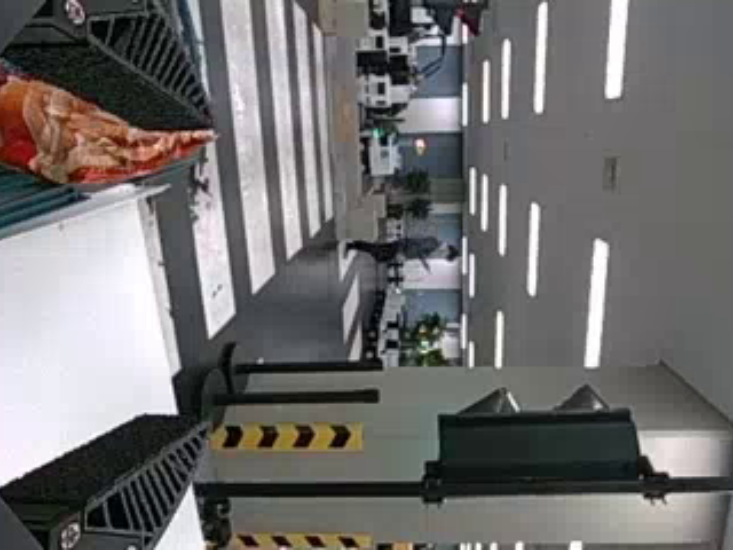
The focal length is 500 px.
distance camera to the spot at (182,319) (centimeters) ... 238
sensor-to-spot at (287,454) distance (centimeters) ... 266
the spot at (369,72) distance from viewpoint (centimeters) ... 870
the spot at (505,58) distance from lens (centimeters) ... 802
the spot at (411,301) depth from viewpoint (centimeters) ... 1251
